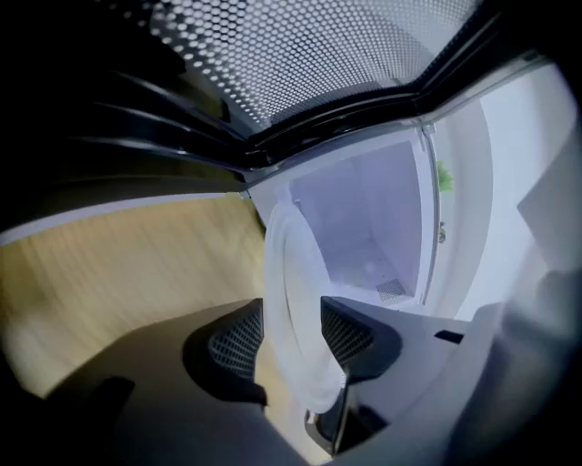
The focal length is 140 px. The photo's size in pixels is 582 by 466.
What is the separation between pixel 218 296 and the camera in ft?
0.355

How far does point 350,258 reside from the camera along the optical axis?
0.389 metres

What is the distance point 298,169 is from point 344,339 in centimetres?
15.6

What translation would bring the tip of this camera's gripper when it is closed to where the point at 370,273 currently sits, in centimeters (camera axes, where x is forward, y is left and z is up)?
(20.6, -19.5, -5.0)

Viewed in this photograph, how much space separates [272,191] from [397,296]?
0.318 metres

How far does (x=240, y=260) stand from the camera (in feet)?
0.496

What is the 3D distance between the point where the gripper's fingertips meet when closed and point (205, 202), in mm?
124

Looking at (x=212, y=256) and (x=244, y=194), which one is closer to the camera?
(x=212, y=256)

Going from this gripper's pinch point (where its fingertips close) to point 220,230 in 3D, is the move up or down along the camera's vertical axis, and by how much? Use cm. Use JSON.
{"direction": "up", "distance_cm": 5.6}

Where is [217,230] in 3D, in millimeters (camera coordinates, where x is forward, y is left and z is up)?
(129, 74, 2)

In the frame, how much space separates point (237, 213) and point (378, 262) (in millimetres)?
358

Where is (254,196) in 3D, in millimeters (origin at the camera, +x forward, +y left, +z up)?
(173, 49, 48)

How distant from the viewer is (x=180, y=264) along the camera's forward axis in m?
0.083

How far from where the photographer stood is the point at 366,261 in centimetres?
35.0

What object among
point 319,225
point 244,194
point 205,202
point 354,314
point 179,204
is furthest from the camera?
point 319,225

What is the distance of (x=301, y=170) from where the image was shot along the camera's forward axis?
0.146m

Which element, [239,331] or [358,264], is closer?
[239,331]

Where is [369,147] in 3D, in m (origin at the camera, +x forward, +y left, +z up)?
(0.124, -0.085, 0.093)

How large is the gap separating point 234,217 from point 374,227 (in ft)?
1.296

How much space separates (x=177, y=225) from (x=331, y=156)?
0.156 metres

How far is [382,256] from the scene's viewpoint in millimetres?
337

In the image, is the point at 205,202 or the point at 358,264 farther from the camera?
the point at 358,264

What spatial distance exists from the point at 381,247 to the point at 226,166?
0.421 metres

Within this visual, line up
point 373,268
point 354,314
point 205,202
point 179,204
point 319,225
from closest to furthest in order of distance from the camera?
point 354,314, point 179,204, point 205,202, point 373,268, point 319,225

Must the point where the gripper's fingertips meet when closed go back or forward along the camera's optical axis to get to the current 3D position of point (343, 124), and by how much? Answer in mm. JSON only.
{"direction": "back", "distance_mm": 26}

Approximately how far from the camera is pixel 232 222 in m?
0.153

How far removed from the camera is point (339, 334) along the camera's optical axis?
0.225 ft
